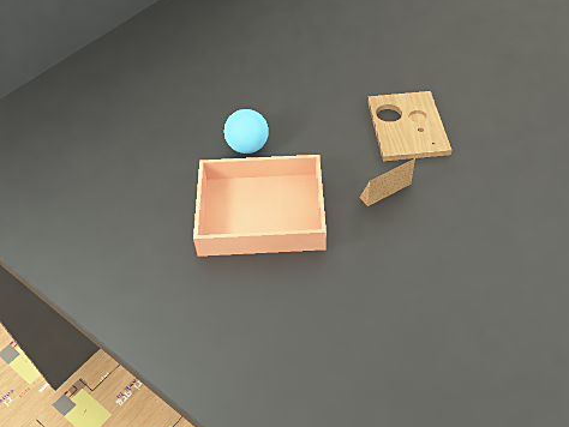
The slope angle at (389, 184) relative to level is 90°.
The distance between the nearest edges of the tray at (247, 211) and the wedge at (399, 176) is 0.054 meters.
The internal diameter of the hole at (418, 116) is 0.029 meters.
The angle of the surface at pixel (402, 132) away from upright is 90°.
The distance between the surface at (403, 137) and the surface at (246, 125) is 0.243 meters.
